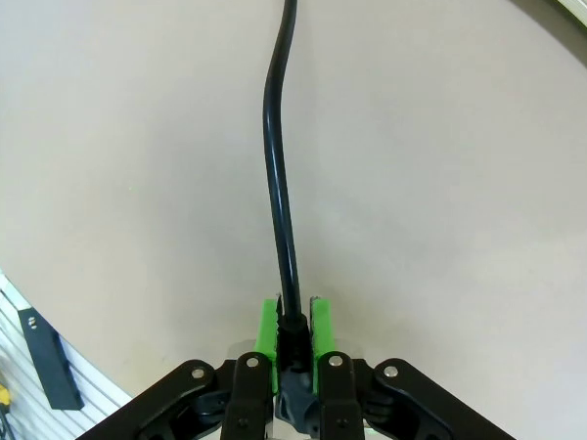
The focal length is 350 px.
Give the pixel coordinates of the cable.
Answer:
(273,149)

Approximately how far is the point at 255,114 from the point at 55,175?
0.155m

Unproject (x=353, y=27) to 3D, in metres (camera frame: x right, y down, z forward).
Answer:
(0.039, -0.123, 0.202)

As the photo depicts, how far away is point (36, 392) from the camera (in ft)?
1.252

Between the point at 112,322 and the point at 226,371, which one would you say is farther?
the point at 112,322

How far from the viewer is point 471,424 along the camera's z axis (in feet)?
0.234

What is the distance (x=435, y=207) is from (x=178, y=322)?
0.175 metres

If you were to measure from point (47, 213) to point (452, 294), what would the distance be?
0.937ft

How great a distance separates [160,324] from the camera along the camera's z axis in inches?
8.41

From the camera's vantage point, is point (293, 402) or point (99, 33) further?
point (99, 33)

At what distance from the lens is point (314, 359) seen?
0.111 m

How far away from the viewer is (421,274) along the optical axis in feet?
0.664

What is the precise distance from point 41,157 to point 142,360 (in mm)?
168

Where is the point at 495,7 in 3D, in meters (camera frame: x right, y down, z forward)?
(0.146, -0.154, 0.193)

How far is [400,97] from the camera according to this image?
0.660 ft

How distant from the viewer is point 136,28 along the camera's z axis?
0.695ft

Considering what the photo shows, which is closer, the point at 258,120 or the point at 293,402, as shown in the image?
the point at 293,402

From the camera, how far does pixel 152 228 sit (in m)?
0.213
